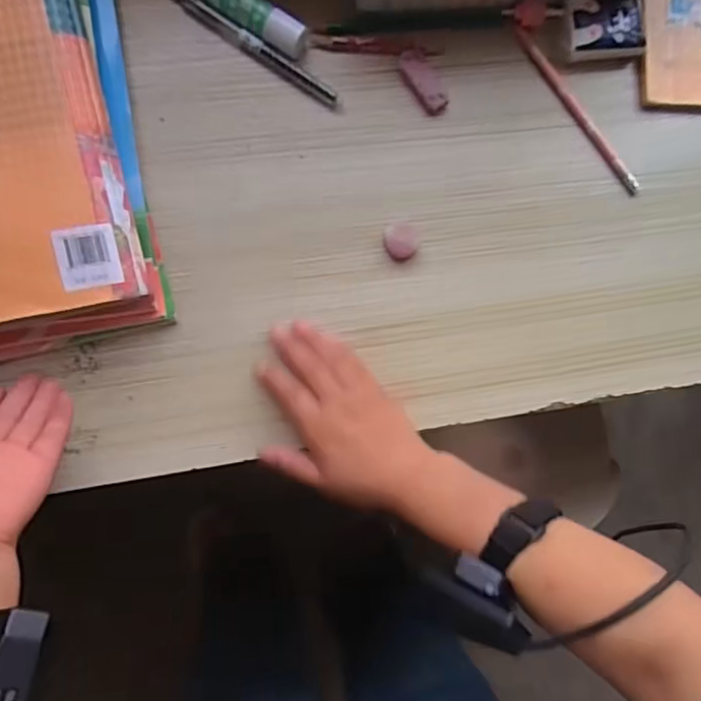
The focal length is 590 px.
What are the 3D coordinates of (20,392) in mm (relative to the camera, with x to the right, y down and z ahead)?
(-227, 31, 421)

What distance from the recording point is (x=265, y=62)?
1.546ft

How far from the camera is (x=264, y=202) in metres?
0.467

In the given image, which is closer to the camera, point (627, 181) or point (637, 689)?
point (637, 689)

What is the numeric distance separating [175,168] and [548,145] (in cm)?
29.6

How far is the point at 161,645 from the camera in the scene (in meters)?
0.557

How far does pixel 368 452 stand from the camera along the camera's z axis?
0.403 meters

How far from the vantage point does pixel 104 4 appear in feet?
1.474

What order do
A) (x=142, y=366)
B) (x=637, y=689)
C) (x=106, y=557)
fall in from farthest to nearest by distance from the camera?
1. (x=106, y=557)
2. (x=142, y=366)
3. (x=637, y=689)

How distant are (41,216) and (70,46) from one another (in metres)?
0.114

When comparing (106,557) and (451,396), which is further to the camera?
(106,557)

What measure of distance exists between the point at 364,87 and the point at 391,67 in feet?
0.088

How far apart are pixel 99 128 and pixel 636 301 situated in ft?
1.459

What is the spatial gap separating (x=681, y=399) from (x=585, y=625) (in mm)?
1052

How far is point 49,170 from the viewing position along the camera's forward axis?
0.419 m

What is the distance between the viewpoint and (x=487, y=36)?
0.491m

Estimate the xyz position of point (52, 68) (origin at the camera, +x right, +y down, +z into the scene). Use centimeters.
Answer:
(-19.5, -18.3, 41.8)

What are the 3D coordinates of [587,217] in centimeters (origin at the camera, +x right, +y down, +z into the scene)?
(20.5, -11.3, 50.4)

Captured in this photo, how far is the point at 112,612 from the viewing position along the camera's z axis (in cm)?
53.6

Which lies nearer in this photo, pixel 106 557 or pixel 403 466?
pixel 403 466

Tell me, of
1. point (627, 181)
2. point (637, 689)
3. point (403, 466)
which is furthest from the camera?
point (627, 181)

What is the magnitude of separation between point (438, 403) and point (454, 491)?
10.5 centimetres

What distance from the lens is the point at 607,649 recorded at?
29.3cm
